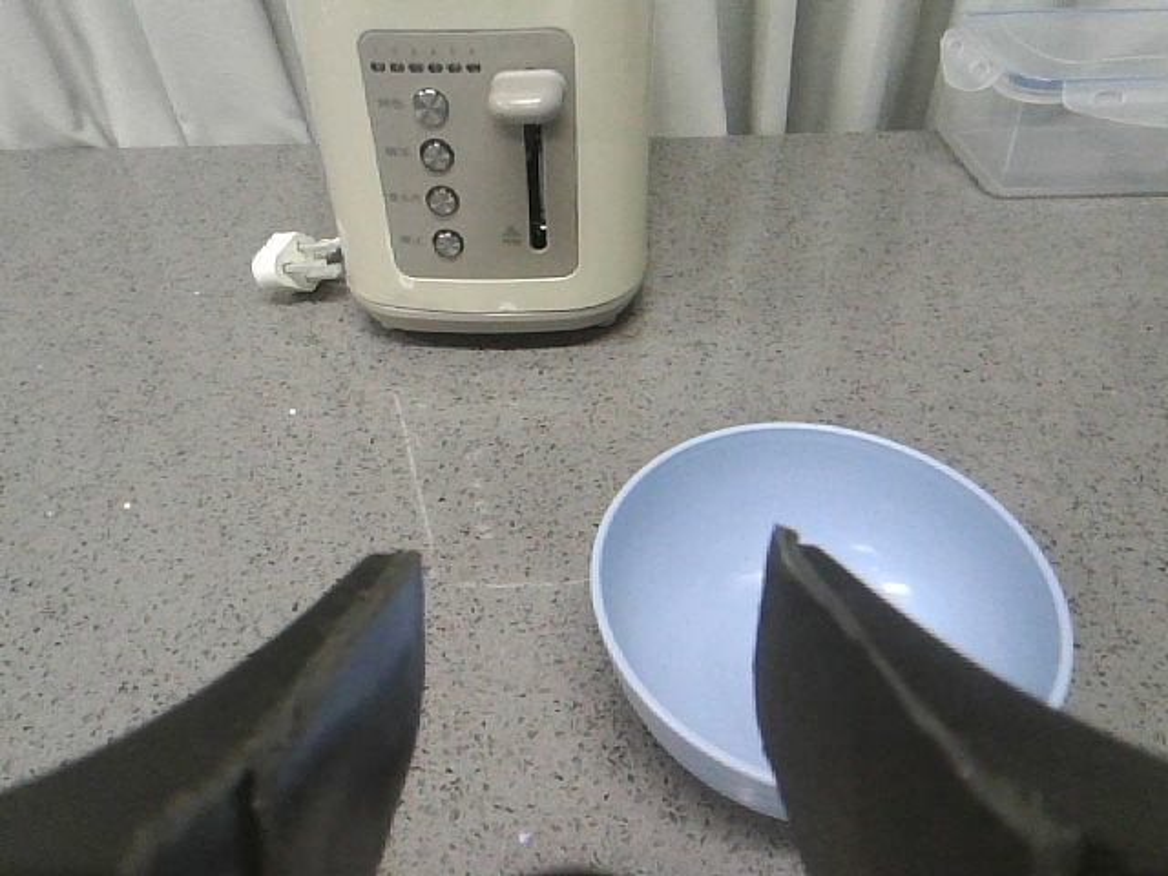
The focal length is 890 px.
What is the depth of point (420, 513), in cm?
35.6
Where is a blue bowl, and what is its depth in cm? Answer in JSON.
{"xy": [679, 552], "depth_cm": 30.7}
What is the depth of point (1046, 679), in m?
0.237
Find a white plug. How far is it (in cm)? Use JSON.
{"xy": [294, 263], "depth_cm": 46.2}
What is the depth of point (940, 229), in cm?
52.3
